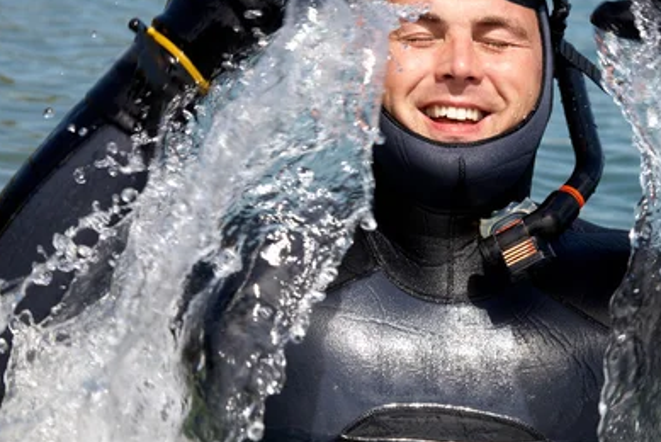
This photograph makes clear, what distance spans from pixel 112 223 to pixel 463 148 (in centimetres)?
72

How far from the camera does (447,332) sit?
3022 mm

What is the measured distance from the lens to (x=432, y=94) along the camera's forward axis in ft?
9.36

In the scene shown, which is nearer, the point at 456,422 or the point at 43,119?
the point at 456,422

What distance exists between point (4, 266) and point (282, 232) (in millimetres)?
564

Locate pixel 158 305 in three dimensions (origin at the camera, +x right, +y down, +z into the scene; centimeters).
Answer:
(-34, 17, 284)

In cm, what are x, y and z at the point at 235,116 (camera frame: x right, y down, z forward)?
(-20, -22, 291)

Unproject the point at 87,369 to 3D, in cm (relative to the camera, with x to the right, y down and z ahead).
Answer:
(-49, 30, 286)

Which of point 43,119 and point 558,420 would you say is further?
point 43,119

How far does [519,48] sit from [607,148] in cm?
335

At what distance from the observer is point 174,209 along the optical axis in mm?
2850

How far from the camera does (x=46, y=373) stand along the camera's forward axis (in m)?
2.84

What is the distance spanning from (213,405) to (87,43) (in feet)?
19.4

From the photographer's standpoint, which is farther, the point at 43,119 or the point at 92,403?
the point at 43,119

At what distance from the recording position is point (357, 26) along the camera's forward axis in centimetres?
283

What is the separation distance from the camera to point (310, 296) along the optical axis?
2.93 metres

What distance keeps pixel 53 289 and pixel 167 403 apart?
32 centimetres

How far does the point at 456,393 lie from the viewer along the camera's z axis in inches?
118

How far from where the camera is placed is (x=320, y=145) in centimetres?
308

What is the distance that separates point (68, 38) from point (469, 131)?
607cm

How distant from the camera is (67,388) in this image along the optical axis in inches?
112
